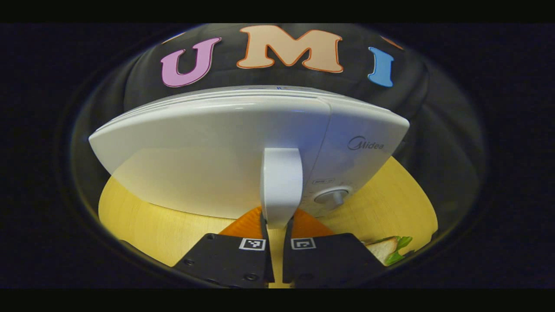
Give a pixel on the microwave, and its distance along the optical axis in mm. (Use 'null' if it's out of view.) -> (243, 143), 85 mm
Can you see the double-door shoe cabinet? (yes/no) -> no
Say whether the dial at (331, 197) is located less than 200 mm from the camera that shot this. (yes/no)
(Use 'null' if it's out of view.) -> yes
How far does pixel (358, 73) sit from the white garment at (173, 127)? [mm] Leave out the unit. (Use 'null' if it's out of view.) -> null
